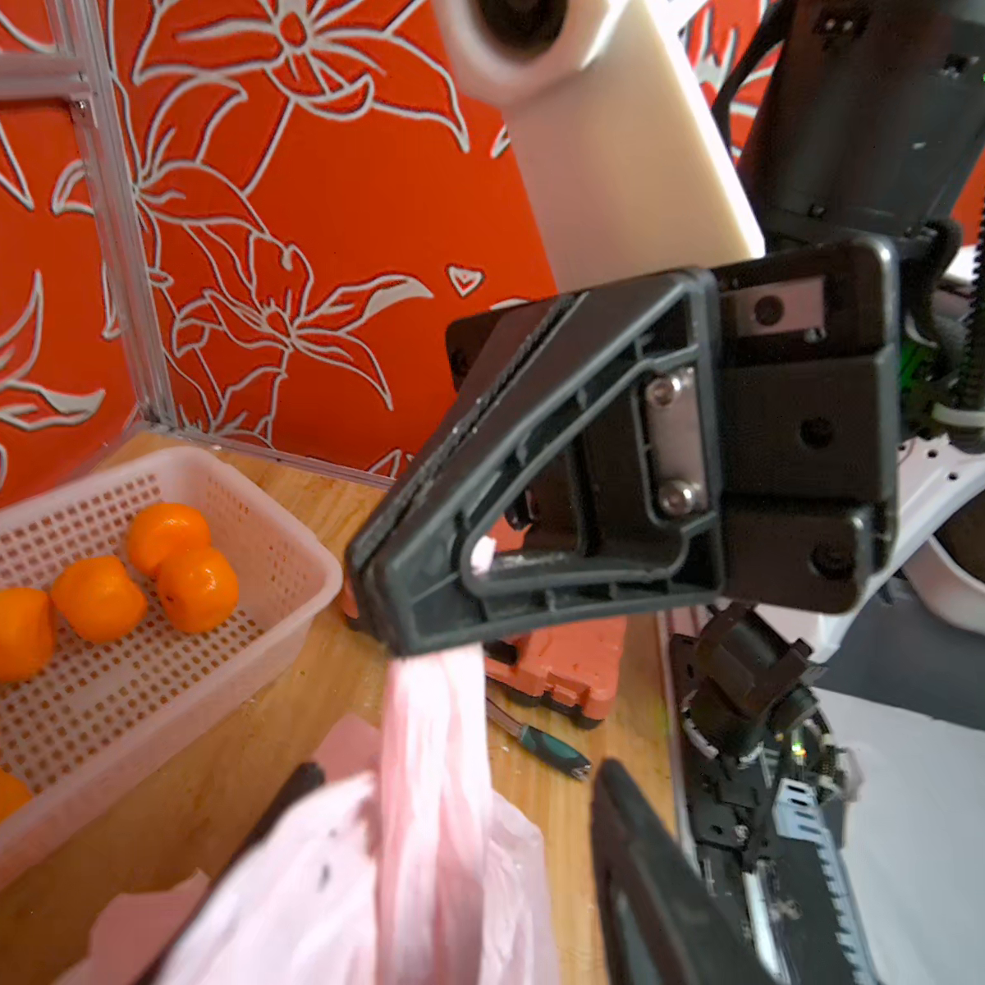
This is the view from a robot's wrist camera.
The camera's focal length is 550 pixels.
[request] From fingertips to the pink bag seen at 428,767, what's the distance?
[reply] 0.9 cm.
